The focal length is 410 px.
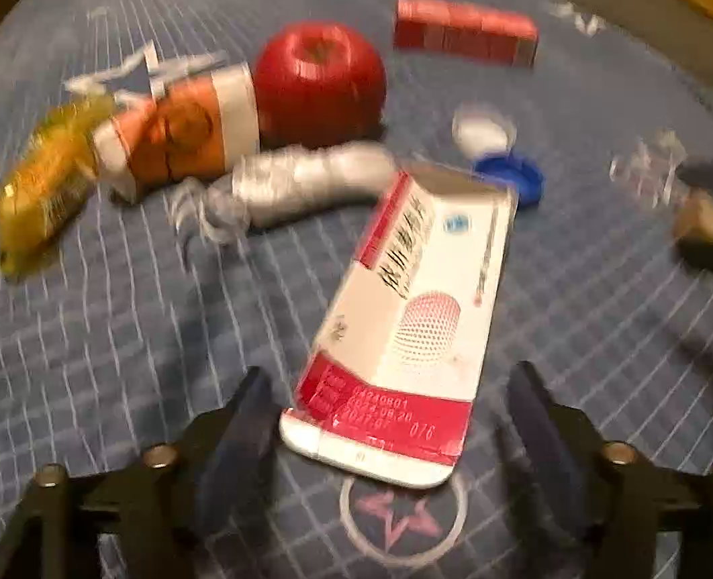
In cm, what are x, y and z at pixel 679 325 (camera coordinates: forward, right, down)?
(16.2, 16.3, 2.0)

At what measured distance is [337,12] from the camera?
1.154ft

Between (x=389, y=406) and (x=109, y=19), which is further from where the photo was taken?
(x=109, y=19)

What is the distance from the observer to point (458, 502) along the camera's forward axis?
122mm

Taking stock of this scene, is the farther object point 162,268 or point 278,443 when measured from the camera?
point 162,268

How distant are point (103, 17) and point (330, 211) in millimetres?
487

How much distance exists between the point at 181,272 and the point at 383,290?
0.086 m

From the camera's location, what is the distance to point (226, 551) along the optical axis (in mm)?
109

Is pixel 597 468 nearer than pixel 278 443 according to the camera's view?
Yes

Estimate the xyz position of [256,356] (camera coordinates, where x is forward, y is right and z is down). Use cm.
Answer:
(14.7, -3.7, 2.5)

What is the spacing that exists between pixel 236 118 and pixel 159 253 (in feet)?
0.239

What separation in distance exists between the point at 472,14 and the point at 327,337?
0.322 m

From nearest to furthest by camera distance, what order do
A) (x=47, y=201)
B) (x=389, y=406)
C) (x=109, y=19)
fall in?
(x=389, y=406), (x=47, y=201), (x=109, y=19)

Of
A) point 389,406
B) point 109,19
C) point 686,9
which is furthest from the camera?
point 686,9

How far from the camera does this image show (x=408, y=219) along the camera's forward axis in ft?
0.572

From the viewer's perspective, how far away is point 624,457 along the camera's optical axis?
67mm

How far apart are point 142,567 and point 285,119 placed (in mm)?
198

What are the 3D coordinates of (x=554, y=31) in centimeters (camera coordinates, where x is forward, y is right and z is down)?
(39.1, 23.8, -32.0)

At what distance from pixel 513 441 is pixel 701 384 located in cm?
11.1

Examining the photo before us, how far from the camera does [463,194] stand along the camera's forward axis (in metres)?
0.185

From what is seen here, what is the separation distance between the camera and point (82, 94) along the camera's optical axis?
0.263 m

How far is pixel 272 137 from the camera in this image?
0.205 meters

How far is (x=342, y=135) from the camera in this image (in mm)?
210
